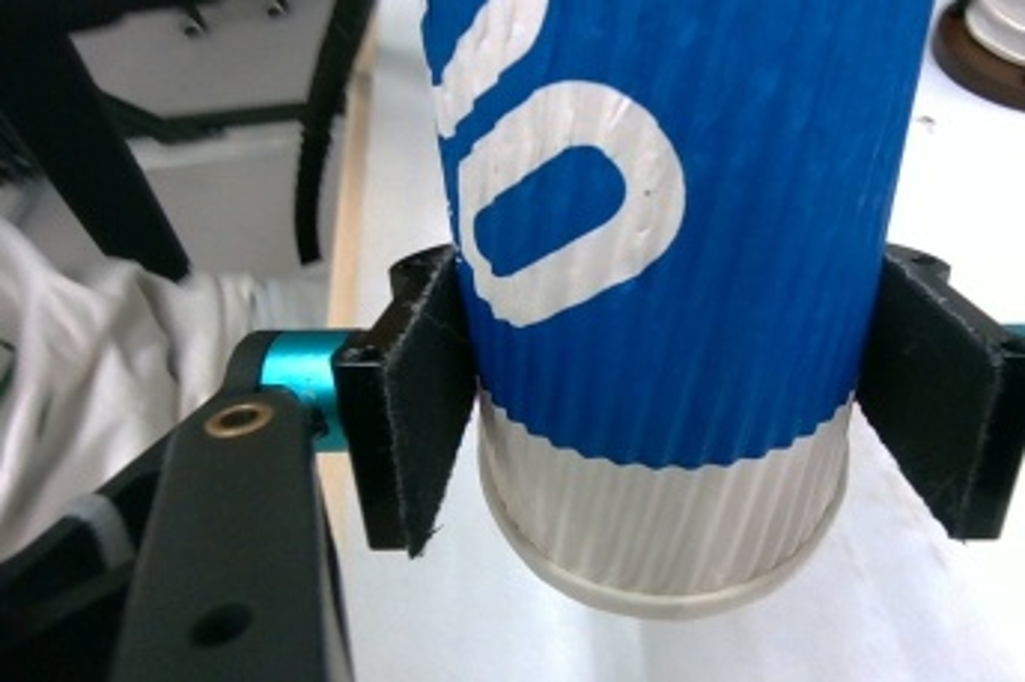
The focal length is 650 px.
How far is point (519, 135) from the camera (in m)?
0.07
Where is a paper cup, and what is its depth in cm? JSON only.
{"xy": [674, 102], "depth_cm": 6.5}
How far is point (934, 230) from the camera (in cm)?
25.4
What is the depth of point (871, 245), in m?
0.08
